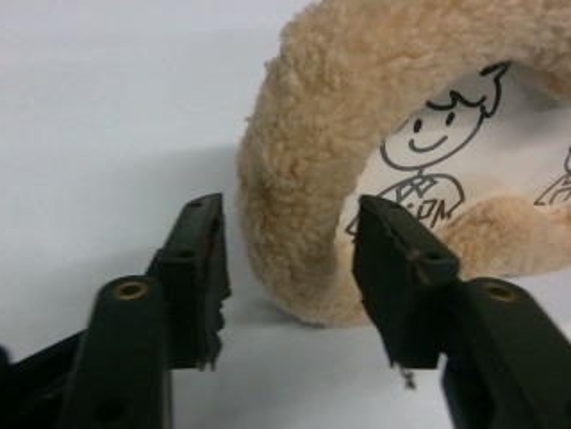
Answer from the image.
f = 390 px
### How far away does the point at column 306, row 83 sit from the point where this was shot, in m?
0.087

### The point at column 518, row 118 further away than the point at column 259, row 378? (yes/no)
No

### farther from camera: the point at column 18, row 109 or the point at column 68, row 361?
point at column 18, row 109

